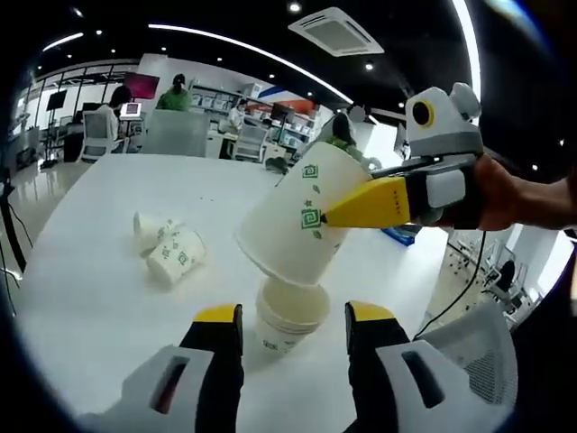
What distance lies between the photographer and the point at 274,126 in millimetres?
3974

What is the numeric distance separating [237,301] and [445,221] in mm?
286

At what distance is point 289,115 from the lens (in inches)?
148.32

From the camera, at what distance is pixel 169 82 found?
2792 millimetres

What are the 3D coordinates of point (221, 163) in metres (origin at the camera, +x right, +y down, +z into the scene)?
(-0.397, -0.291, 0.966)

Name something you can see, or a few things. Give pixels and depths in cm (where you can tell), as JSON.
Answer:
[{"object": "paper cup", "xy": [301, 216], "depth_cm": 10.7}, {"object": "white table", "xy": [90, 298]}]

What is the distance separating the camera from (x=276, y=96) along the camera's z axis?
491.5 centimetres

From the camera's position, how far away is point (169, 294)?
8.62 inches

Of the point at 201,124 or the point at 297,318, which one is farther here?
the point at 201,124

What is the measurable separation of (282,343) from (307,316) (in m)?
0.053

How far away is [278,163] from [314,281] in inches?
42.60

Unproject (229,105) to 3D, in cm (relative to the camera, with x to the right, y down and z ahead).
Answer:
(-163.6, -284.5, 406.1)

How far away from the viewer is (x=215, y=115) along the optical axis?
12.807 feet

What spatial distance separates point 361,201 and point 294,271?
0.184ft

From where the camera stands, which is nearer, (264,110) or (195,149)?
(195,149)

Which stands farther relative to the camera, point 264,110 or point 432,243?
point 264,110

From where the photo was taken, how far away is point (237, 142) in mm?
2632

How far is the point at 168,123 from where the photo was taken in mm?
932
